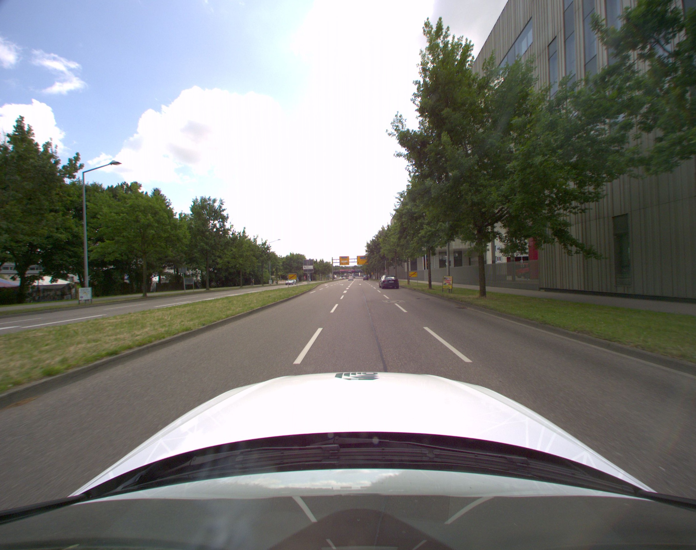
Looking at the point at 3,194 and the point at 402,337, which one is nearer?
the point at 402,337

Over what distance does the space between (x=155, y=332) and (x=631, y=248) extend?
19.2 metres

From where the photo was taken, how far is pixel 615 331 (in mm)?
5625

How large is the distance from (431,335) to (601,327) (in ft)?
12.6

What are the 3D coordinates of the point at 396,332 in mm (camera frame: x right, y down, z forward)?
(1111, 1491, 6645)

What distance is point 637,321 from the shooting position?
22.4ft

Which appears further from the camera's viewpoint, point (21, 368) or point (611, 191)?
point (611, 191)

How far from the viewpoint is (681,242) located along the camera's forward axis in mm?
10475

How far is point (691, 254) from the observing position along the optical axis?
10243 mm

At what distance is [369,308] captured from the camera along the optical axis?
452 inches

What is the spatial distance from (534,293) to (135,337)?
19777mm

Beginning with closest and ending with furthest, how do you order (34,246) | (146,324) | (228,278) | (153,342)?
(153,342)
(146,324)
(34,246)
(228,278)

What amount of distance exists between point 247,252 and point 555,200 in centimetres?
4202

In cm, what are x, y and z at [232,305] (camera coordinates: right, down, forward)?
(-513, 134, 1109)

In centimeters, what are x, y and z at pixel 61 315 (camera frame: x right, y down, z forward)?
(-1489, 210, 1330)

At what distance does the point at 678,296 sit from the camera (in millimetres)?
10769

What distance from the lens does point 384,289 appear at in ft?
80.9

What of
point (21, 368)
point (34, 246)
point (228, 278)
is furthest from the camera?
point (228, 278)

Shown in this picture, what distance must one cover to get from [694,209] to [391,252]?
112 feet

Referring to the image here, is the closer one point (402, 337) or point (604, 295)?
point (402, 337)

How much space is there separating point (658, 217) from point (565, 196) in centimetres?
416

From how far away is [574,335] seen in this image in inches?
233

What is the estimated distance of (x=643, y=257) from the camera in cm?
1196
